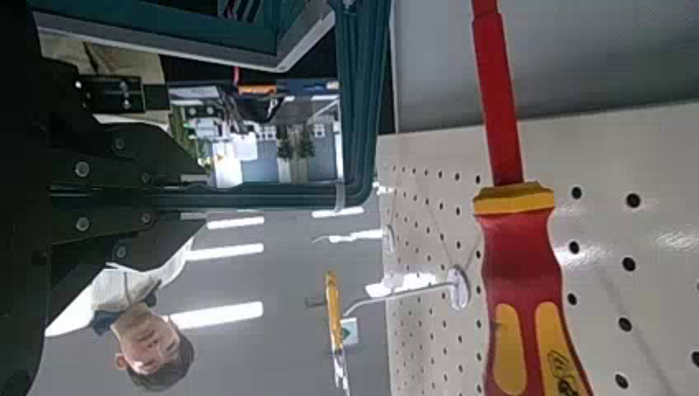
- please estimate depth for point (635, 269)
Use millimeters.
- 155 millimeters from the camera.
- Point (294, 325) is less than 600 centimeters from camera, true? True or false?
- true
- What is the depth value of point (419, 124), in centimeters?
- 42.0 centimeters, roughly.
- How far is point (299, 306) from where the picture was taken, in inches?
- Around 125.1 inches.
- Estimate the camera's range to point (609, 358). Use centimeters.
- 17.2 centimeters, roughly.
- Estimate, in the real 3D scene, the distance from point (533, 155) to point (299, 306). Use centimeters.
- Roughly 317.0 centimeters.
